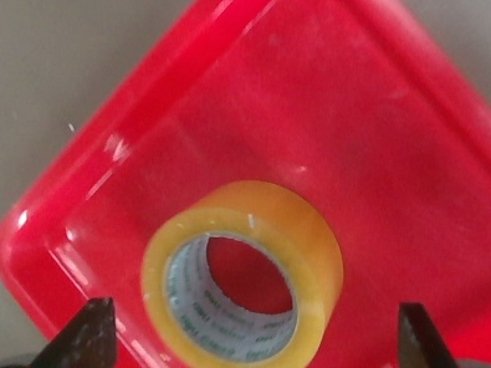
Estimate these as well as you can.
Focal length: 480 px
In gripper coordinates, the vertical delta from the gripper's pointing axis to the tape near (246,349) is 8.1cm down.
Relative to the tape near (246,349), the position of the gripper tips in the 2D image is higher.
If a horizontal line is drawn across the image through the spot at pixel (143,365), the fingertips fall above it.
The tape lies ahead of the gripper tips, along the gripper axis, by 11.5cm.
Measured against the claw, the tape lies left.
